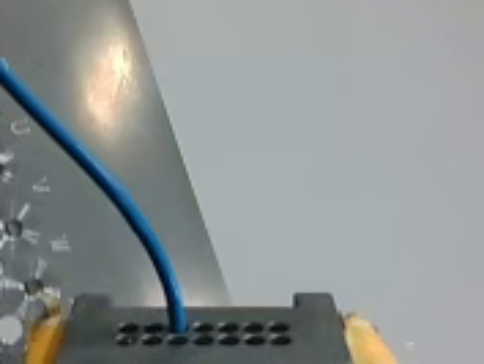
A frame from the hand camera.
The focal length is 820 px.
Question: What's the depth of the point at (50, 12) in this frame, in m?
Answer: 0.272 metres.

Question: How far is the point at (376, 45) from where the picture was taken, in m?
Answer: 1.059 metres.

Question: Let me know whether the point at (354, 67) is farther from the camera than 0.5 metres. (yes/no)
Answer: Yes.

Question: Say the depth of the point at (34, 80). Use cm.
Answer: 26.5 centimetres.

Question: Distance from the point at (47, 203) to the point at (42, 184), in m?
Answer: 0.006 metres.

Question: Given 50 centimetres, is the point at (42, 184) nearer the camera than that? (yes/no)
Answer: Yes.

